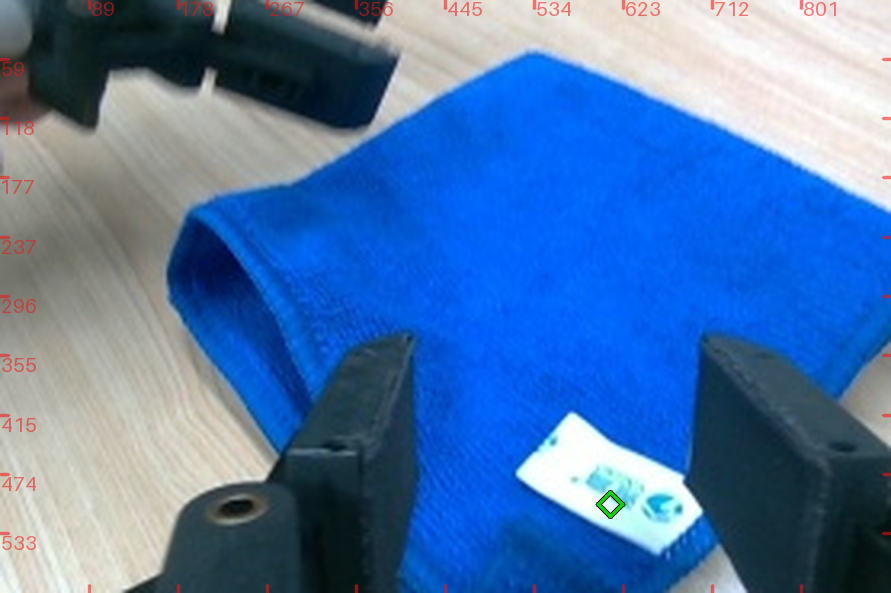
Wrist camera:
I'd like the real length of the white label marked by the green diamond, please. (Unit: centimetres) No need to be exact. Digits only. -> 3
